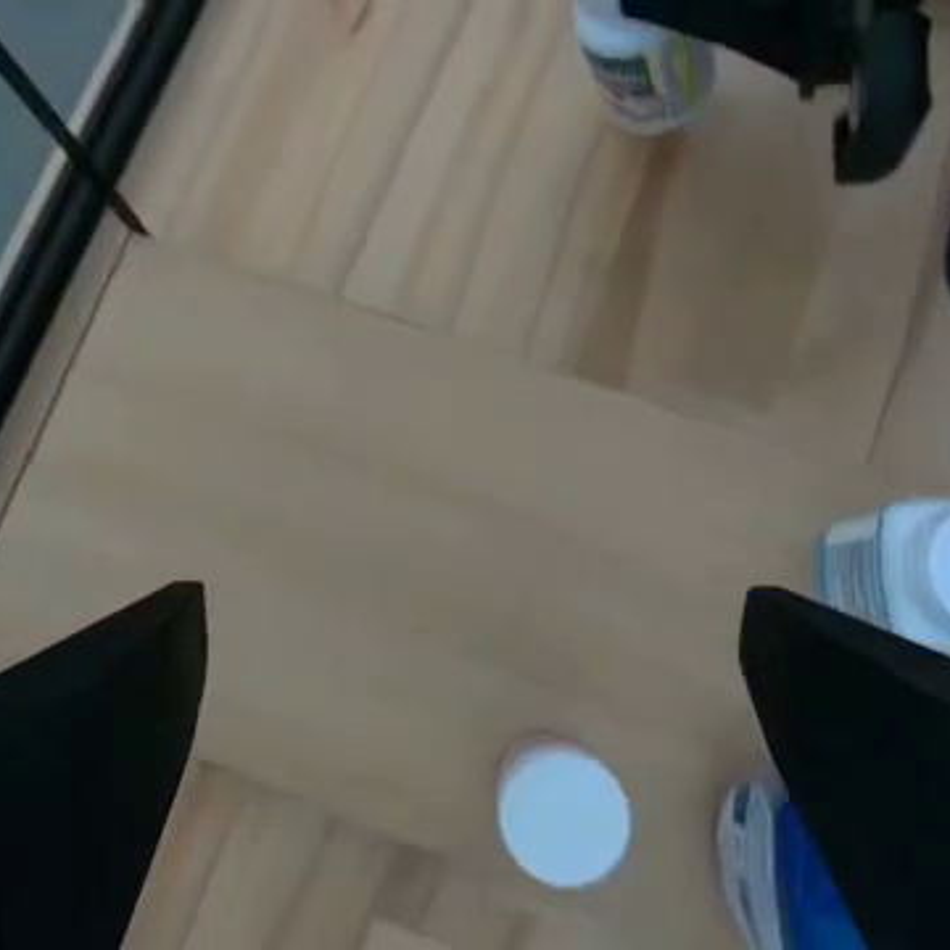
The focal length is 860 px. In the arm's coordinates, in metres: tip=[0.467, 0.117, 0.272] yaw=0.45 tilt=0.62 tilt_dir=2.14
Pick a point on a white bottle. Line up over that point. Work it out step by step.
White bottle: pixel (940, 568)
Where the gripper would land: (494, 686)
Error right in the picture ≈ 0.132 m
Error up in the picture ≈ 0.030 m
Picture right, in the arm's axes = (cos(yaw), sin(yaw)) = (cos(0.45), sin(0.45)) = (0.900, 0.435)
Picture up, in the arm's axes = (-sin(yaw), cos(yaw)) = (-0.435, 0.900)
Move = error right * picture right + error up * picture up = 0.132 * (0.900, 0.435) + 0.030 * (-0.435, 0.900) = (0.106, 0.084) m
Goal = tip + move = (0.467, 0.117) + (0.106, 0.084) = (0.573, 0.201) m
Distance to move = sqrt(0.106^2 + 0.084^2) = 0.135 m
Lined up already (within 0.02 m)? 0.135 >= 0.02, so no
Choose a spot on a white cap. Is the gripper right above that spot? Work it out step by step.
White cap: pixel (563, 814)
Where the gripper would land: (494, 686)
Error right in the picture ≈ 0.019 m
Error up in the picture ≈ -0.038 m
Picture right, in the arm's axes = (cos(yaw), sin(yaw)) = (cos(0.45), sin(0.45)) = (0.900, 0.435)
Picture up, in the arm's axes = (-sin(yaw), cos(yaw)) = (-0.435, 0.900)
Move = error right * picture right + error up * picture up = 0.019 * (0.900, 0.435) + (-0.038) * (-0.435, 0.900) = (0.034, -0.026) m
Goal = tip + move = (0.467, 0.117) + (0.034, -0.026) = (0.501, 0.091) m
Distance to move = sqrt(0.034^2 + (-0.026)^2) = 0.043 m
Lined up (within 0.02 m)? 0.043 >= 0.02, so no
